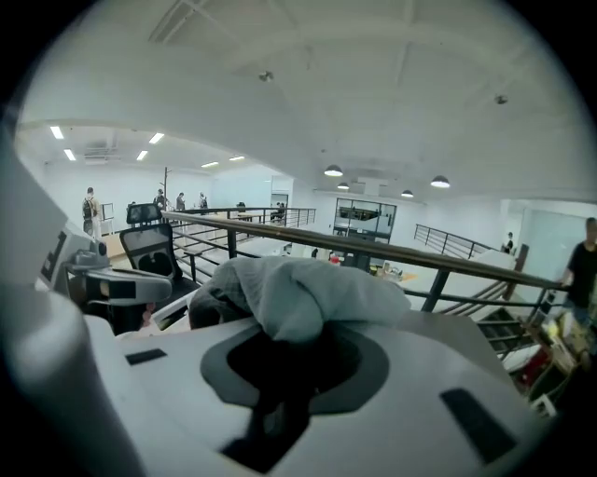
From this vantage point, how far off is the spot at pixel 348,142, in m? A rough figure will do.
3.72

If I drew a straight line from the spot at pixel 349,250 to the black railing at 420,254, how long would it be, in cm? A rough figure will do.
37

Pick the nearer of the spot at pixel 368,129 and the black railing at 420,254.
black railing at 420,254

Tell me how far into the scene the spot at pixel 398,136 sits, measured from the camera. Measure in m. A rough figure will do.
2.83

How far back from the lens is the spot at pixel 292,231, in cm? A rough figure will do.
83

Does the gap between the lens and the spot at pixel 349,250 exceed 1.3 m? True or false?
False.

